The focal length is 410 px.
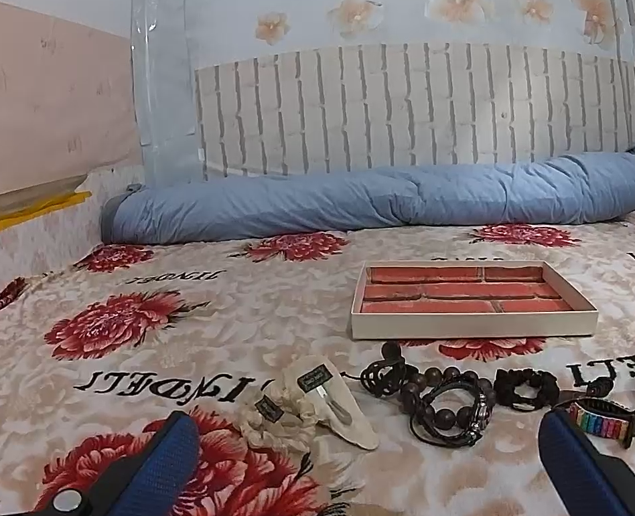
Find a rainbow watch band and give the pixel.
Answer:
[600, 415]

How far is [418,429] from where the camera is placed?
33.1 cm

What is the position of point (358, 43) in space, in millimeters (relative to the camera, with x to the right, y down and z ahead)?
(134, -820, 1419)

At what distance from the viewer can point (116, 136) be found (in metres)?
1.357

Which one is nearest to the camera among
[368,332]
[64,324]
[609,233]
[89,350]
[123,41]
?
[368,332]

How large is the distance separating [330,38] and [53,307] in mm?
1293

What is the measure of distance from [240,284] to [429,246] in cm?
42.9

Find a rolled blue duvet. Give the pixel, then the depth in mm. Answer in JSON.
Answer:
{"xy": [400, 201], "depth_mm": 1128}

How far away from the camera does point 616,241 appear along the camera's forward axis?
0.857 m

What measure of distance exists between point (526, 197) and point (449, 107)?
1.822ft

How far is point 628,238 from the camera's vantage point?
87.0cm

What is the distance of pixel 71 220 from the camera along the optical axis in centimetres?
110.5

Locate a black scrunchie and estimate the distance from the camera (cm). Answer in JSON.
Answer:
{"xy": [527, 387], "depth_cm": 36.7}

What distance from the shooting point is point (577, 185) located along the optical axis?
40.86 inches

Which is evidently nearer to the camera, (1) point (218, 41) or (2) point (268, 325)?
(2) point (268, 325)

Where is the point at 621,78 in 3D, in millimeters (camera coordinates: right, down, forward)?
(1236, -807, 1278)

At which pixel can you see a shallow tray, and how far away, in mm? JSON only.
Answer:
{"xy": [473, 329], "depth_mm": 480}

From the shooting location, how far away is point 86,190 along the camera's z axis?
118.3cm

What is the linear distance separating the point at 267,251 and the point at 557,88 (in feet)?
4.242

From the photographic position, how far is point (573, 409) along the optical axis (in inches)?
11.37

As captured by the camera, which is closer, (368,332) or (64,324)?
(368,332)
